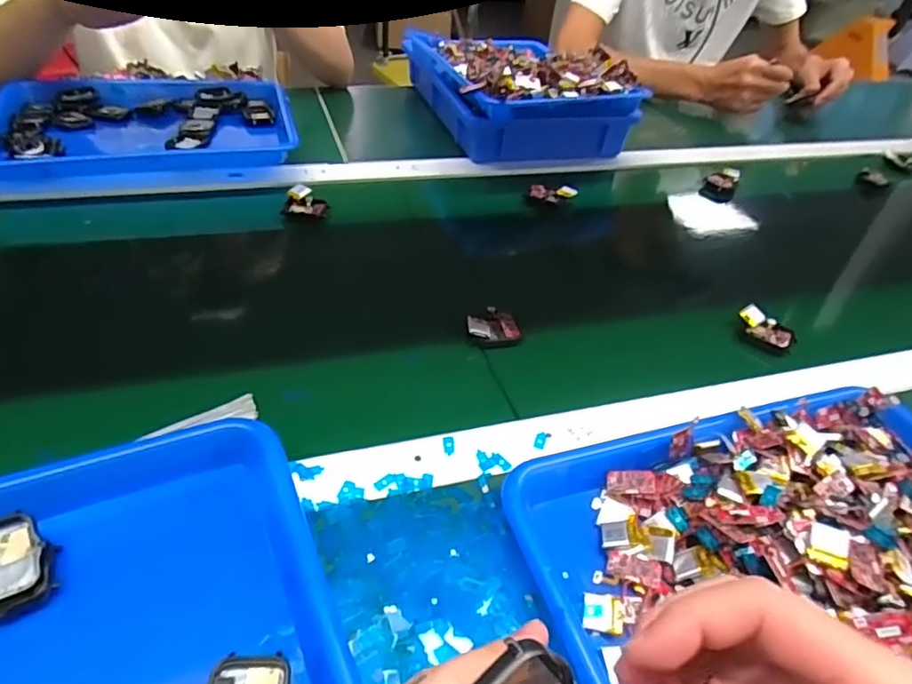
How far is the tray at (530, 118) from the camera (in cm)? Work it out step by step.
Opposite edges: (403, 51), (641, 112)
Actual span ≈ 34.8 cm
Span in pixels = √((641 − 403)² + (112 − 51)²) = 246 px
Focal length ≈ 590 px
Distance = focal length × actual span / span in pixels = 590 × 34.8 / 246 = 83.5 cm
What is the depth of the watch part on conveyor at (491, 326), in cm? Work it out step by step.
Opposite edges: (466, 330), (520, 330)
Actual span ≈ 4.7 cm
Span in pixels = 520 − 466 = 54 px
Distance = focal length × actual span / span in pixels = 590 × 4.7 / 54 = 51.4 cm
